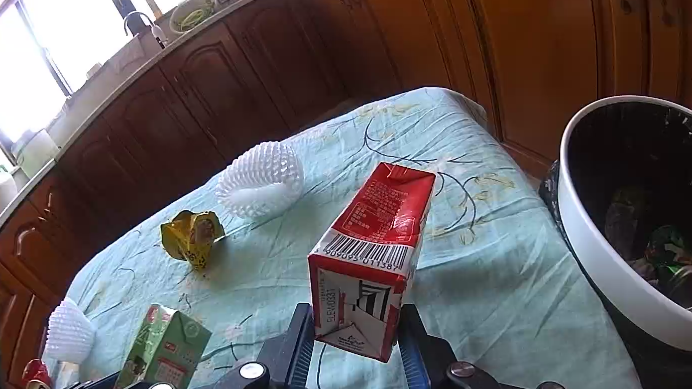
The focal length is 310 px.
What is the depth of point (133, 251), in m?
0.379
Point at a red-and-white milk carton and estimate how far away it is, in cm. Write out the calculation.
Pixel: (370, 253)
Endpoints: (316, 243), (415, 269)
Span in the image = √((415 − 316)² + (269 − 243)²) = 102 px
True span ≈ 3.5 cm
Depth = focal length × true span ÷ span in the image = 310 × 3.5 ÷ 102 = 10.6 cm
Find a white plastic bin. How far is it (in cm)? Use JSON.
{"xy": [593, 233], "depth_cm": 11.5}
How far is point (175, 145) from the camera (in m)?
1.202
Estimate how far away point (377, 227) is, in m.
0.114
